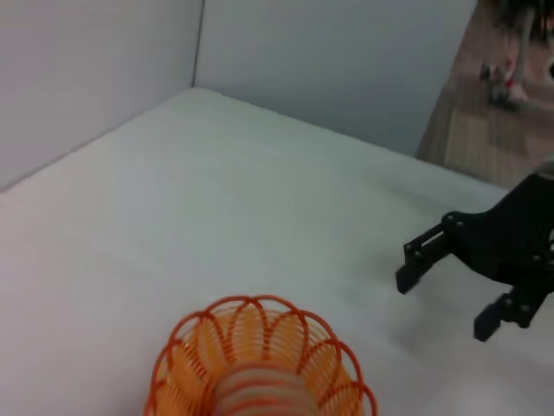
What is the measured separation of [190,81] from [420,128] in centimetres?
37.8

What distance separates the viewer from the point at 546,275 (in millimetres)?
373

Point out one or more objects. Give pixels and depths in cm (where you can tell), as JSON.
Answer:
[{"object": "basket", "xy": [186, 342], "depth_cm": 33.9}, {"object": "long bread", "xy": [260, 393]}]

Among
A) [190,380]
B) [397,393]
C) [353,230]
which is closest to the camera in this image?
[190,380]

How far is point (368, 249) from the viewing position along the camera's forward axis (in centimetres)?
56.5

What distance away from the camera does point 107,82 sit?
620mm

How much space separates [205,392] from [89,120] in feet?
1.285

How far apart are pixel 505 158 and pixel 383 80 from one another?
2.016 m

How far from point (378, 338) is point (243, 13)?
55.6cm

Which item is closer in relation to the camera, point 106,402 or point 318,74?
point 106,402

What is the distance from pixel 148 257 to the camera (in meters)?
0.477

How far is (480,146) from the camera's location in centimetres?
265.9

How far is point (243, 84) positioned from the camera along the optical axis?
864mm

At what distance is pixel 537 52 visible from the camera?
4.011 meters

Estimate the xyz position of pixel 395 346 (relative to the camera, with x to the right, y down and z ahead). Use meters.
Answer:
(0.105, 0.115, 0.449)

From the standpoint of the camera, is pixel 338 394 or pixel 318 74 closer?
pixel 338 394

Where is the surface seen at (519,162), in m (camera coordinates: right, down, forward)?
(1.198, -0.232, 2.570)

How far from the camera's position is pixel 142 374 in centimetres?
37.1
